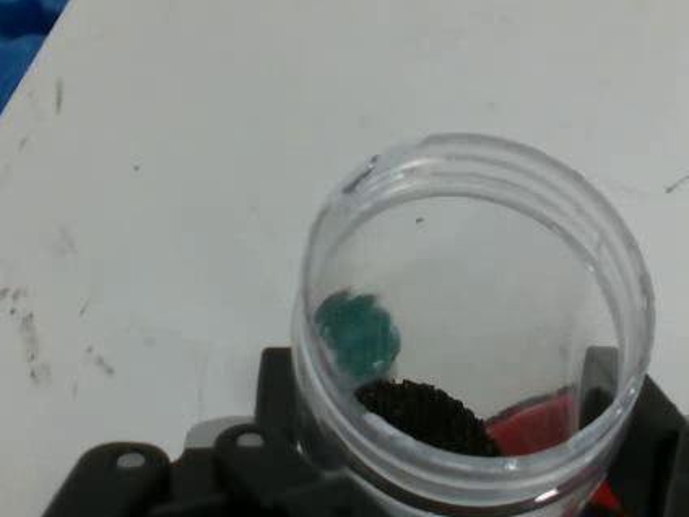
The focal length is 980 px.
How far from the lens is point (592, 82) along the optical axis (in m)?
0.685

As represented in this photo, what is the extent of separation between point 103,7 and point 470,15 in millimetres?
271

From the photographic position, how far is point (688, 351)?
1.852 ft

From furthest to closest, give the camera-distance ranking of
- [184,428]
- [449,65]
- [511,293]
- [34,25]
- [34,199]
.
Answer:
[34,25] → [449,65] → [34,199] → [184,428] → [511,293]

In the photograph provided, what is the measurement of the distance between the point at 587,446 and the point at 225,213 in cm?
48.0

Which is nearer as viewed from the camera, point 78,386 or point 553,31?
point 78,386

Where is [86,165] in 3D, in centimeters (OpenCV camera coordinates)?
(-17.1, -6.2, 64.7)

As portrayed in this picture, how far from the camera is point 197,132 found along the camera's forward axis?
662 millimetres

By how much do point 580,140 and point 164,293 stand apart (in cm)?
28.8

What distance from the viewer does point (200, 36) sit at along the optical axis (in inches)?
28.16

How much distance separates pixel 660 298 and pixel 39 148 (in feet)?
1.332

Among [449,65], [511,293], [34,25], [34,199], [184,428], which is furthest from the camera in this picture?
[34,25]

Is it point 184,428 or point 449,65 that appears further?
point 449,65

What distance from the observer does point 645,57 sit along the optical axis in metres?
0.697

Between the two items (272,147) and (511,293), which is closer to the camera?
(511,293)

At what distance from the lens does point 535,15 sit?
2.375 feet

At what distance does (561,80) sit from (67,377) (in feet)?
1.258

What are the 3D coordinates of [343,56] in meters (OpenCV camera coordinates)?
(-0.001, -0.144, 0.703)

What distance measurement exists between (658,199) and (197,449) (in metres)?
0.527

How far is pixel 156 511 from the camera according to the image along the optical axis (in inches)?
5.23

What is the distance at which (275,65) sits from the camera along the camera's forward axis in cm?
69.8

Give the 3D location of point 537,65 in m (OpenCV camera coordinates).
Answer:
(0.132, -0.133, 0.695)

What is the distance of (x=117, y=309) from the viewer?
0.581m
